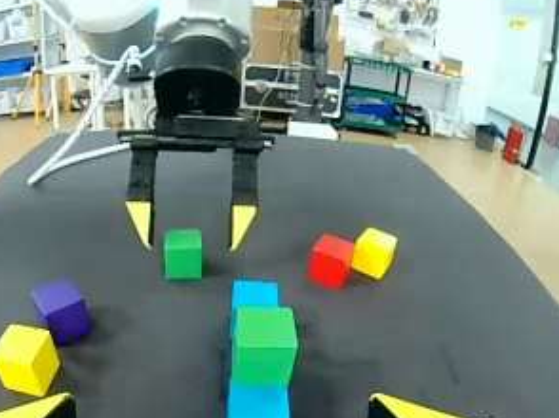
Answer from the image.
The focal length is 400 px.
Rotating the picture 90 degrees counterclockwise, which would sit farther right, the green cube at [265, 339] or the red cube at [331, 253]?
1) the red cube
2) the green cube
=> 2) the green cube
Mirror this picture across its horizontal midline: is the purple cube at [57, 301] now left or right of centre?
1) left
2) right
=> 1) left
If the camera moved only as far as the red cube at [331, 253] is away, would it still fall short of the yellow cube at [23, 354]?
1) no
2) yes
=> 1) no
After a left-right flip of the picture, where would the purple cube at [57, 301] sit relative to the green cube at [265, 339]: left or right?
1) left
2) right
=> 2) right
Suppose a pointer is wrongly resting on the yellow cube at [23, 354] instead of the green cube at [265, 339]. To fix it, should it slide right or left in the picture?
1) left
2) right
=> 2) right
